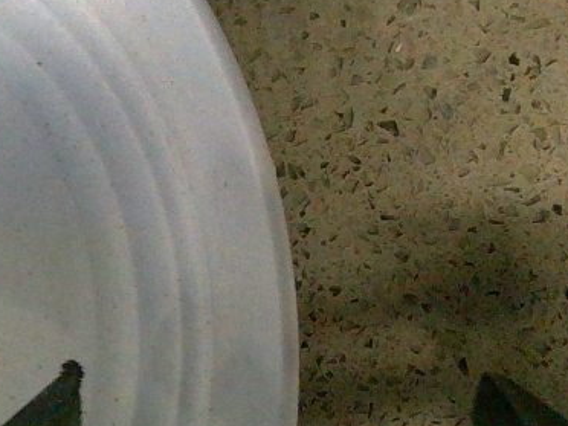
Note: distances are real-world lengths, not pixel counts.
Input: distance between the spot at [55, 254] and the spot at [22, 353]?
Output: 2.0 centimeters
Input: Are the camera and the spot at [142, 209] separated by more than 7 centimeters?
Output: Yep
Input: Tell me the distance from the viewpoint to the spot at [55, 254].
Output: 11.1 centimeters
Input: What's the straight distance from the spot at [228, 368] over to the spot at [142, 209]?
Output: 3.2 centimeters
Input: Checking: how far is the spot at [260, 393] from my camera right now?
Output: 9.4 centimeters
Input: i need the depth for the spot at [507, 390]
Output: 9.4 centimeters
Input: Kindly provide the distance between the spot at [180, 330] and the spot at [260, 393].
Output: 2.0 centimeters
